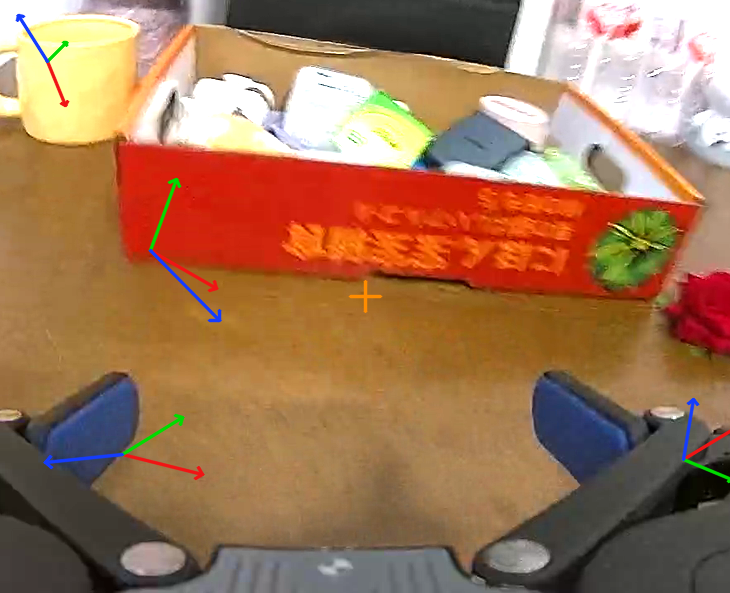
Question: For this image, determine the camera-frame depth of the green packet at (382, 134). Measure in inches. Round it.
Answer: about 15 inches

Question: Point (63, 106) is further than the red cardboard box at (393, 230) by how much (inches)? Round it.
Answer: about 3 inches

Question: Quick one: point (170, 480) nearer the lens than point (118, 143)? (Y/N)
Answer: Y

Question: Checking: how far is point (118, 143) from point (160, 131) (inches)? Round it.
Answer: about 3 inches

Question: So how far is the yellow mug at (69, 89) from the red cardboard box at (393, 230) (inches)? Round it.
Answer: about 10 inches

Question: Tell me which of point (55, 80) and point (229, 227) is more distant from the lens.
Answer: point (55, 80)

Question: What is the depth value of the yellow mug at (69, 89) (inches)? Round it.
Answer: about 14 inches

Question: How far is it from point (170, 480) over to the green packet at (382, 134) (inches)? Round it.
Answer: about 10 inches

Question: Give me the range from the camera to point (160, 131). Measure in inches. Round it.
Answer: about 14 inches

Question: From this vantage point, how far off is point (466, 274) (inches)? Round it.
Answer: about 13 inches

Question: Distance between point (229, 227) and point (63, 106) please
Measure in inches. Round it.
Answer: about 7 inches

